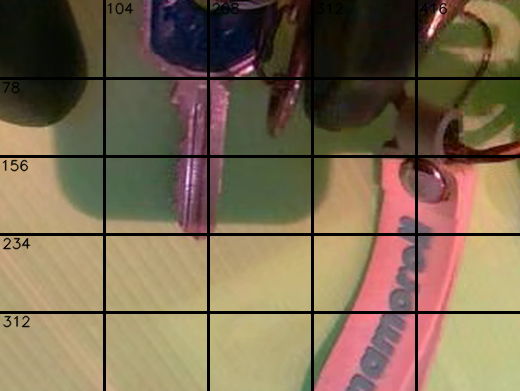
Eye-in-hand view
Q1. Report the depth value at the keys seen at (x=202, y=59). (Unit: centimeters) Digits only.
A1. 10.1

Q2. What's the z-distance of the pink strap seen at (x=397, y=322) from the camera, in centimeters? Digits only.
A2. 12.2

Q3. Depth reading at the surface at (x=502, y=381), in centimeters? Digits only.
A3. 14.4

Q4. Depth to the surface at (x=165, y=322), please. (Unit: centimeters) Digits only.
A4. 13.1

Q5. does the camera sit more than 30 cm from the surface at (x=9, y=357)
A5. No

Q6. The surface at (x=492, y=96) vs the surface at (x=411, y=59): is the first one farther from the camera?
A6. Yes

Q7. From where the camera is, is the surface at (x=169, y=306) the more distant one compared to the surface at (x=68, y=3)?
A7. Yes

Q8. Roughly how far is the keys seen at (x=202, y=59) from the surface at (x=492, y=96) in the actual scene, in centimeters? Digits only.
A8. 5.3

